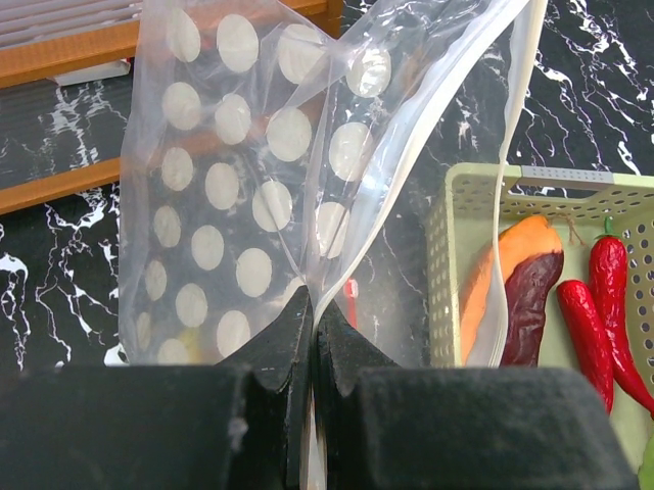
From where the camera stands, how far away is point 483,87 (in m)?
0.44

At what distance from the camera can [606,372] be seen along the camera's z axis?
0.34 metres

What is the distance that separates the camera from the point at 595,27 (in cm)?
48.8

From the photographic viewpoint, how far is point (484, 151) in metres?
0.42

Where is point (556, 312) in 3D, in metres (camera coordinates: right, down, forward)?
(0.222, 0.061, 0.372)

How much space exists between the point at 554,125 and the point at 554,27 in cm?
14.2

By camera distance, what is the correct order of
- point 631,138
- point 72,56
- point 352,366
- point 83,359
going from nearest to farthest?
point 352,366
point 72,56
point 83,359
point 631,138

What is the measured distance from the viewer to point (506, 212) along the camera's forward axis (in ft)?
1.26

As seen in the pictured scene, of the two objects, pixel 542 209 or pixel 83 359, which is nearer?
pixel 83 359

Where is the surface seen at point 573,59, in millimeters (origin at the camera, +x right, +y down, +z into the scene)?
(303, -224, 471)

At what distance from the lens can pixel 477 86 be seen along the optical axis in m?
0.44

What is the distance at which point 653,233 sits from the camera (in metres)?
0.35

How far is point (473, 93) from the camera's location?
441 mm

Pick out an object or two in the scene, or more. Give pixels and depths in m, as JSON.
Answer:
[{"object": "perforated plastic basket", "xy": [439, 277], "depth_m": 0.344}, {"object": "dark aubergine", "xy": [531, 300], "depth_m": 0.352}, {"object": "curved orange wedge", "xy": [505, 258], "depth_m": 0.359}]

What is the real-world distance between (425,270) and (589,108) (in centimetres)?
28.5

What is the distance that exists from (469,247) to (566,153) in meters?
0.18

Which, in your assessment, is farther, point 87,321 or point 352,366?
point 87,321

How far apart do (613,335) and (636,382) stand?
0.04 meters
